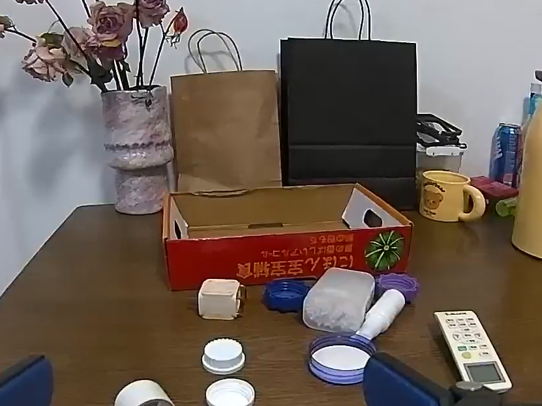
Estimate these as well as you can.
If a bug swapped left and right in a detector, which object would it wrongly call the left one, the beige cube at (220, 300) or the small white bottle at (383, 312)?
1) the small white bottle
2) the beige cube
1)
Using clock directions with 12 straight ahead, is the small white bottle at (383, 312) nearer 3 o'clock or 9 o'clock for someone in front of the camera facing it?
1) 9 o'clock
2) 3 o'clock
1)
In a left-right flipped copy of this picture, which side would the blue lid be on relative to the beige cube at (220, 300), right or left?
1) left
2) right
1)
